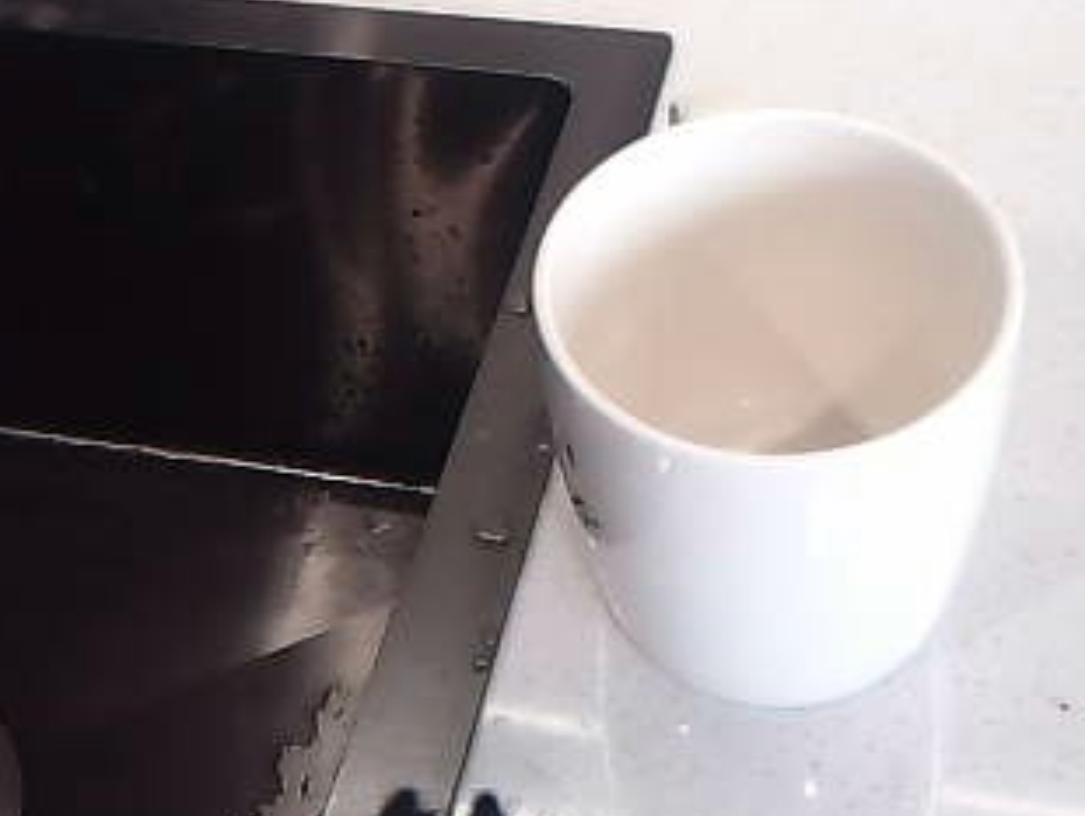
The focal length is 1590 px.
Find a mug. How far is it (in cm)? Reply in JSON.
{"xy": [789, 400], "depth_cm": 36.0}
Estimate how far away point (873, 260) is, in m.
0.317
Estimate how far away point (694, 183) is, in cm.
31.3
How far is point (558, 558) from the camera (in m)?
0.350
